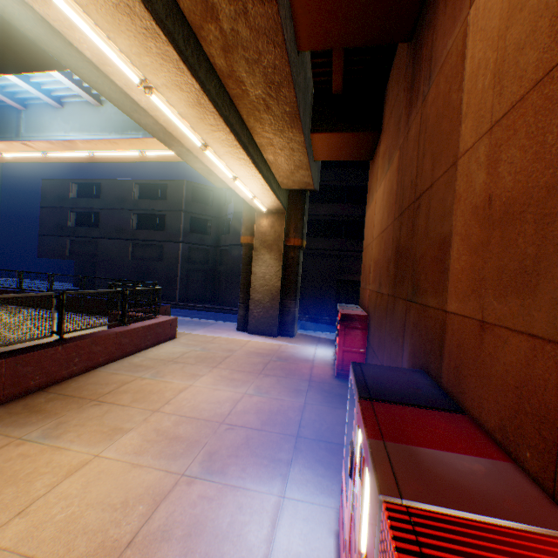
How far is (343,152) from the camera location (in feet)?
33.1

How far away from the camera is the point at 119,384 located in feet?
23.1

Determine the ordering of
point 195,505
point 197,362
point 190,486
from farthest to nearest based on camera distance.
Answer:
point 197,362 → point 190,486 → point 195,505

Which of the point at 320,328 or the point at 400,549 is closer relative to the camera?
the point at 400,549

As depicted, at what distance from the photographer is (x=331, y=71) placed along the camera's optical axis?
841 cm

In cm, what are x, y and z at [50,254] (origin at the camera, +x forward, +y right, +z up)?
(2983, -2447, 266)

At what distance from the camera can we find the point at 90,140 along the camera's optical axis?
1066cm

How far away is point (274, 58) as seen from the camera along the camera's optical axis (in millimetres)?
4883

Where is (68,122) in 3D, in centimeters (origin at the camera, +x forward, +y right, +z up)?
(1076, -812, 603)

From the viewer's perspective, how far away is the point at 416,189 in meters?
4.20

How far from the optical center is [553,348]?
1440mm

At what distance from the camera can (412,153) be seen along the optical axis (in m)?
4.57

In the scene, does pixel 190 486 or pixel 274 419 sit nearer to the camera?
pixel 190 486

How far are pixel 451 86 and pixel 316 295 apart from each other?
22044 mm

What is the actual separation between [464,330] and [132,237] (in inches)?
1205

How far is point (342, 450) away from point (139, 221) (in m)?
29.7

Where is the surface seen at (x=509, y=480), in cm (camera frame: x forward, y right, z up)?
(150, 124, -108)

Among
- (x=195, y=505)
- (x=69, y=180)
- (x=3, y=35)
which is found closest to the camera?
(x=195, y=505)

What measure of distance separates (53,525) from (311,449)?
11.9 feet

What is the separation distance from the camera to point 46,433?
4863 mm

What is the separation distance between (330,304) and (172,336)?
15.7 meters

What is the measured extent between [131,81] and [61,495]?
633 centimetres

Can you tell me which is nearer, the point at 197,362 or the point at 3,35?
the point at 3,35
